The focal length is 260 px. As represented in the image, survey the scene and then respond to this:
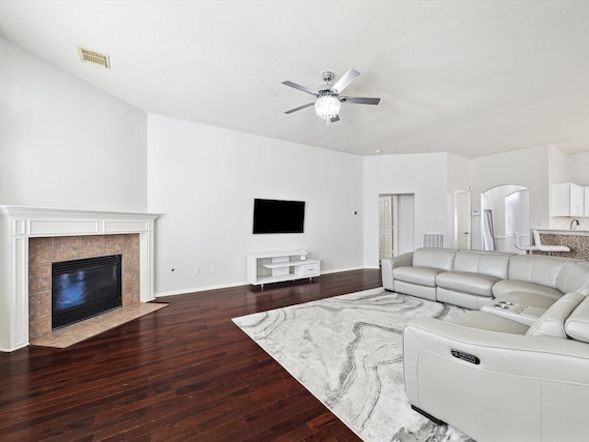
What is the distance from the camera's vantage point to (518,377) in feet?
3.95

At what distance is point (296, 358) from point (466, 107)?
4.15 meters

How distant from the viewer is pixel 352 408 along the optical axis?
1717mm

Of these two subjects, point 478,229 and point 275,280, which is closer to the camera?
point 275,280

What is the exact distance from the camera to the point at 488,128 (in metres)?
4.68

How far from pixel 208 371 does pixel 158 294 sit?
2.55 meters

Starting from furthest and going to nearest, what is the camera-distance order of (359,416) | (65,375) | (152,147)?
(152,147) → (65,375) → (359,416)

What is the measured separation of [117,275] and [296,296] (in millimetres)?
2635

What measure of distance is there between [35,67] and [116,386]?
11.0 ft

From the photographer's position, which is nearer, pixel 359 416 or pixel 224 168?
pixel 359 416

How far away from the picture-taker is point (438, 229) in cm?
634

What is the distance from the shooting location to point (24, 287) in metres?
2.72

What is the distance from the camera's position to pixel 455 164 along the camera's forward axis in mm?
6546

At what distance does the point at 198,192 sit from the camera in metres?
4.64

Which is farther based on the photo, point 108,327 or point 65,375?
point 108,327

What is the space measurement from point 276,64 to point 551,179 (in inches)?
268

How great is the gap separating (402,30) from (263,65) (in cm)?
139

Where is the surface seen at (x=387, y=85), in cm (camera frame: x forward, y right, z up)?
(315, 116, 167)

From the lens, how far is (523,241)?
22.4 ft

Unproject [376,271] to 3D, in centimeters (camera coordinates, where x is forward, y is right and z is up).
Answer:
(620, 200, -123)

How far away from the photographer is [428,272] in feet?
12.8

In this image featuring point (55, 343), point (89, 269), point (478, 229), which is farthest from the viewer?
point (478, 229)

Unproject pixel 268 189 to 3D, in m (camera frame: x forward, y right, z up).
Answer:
(5.37, -0.51, 0.63)
